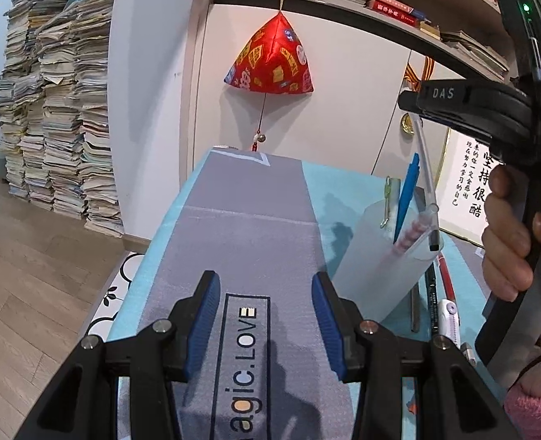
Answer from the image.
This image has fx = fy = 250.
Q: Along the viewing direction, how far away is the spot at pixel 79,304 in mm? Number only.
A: 621
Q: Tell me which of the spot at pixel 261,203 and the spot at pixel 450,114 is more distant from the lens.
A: spot at pixel 261,203
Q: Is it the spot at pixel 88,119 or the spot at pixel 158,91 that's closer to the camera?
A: spot at pixel 158,91
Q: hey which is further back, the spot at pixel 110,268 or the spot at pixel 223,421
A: spot at pixel 110,268
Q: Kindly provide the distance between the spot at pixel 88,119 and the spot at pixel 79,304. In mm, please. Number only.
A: 620
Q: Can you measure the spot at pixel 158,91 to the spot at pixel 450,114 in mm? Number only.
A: 617
